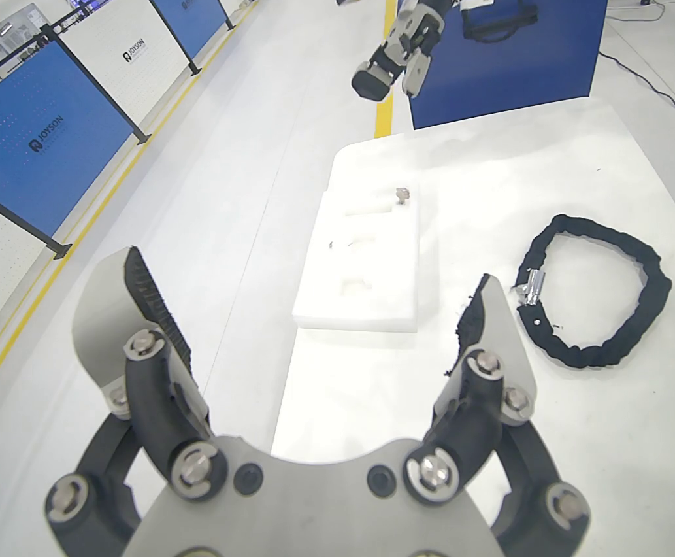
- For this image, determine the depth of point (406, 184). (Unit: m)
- Looks like 0.614 metres.
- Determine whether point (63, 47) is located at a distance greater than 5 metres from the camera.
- No
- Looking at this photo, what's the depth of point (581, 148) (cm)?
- I'd estimate 57.8 centimetres.
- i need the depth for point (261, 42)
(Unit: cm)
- Looks like 353.4 centimetres.
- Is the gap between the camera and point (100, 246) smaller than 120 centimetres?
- No
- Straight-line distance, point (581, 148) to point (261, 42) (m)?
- The distance is about 4.191 metres.
